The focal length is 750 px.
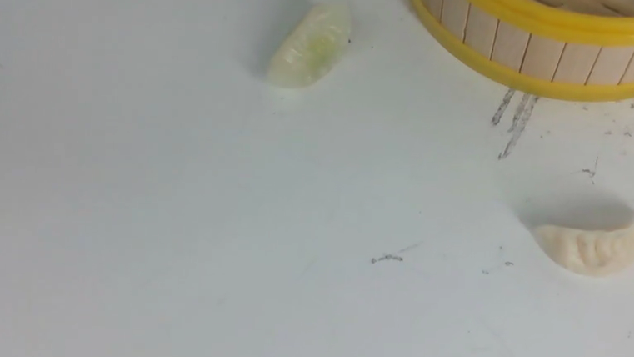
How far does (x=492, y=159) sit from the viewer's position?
0.409 meters

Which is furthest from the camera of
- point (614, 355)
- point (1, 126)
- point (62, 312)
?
point (1, 126)

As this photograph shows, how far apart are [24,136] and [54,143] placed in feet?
0.059

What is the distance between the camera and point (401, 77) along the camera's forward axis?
0.438 m

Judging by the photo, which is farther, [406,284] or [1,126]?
[1,126]

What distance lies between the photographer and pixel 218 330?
382 mm

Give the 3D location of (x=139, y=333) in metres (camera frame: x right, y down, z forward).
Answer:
(-0.087, 0.077, 0.386)

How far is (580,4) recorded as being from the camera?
41.7cm

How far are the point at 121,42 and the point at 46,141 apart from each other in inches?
2.87

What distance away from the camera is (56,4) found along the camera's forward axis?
1.579ft

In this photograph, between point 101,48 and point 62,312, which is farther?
point 101,48

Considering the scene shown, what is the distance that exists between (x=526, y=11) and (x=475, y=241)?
0.120m

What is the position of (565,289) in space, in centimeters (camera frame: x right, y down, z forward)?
(12.6, 5.7, 37.4)

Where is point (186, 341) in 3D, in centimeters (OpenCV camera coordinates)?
(-6.4, 8.0, 38.1)

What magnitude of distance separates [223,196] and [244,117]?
5.0cm

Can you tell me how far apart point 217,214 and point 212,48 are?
10.7 centimetres

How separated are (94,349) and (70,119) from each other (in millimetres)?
134

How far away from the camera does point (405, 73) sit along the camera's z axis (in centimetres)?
43.9

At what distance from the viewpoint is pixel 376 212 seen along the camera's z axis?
15.81 inches

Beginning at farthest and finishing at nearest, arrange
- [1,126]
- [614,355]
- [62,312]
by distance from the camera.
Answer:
[1,126] → [62,312] → [614,355]

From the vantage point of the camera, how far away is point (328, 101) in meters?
0.435

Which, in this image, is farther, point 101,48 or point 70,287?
point 101,48

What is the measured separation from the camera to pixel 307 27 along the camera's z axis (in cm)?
42.9
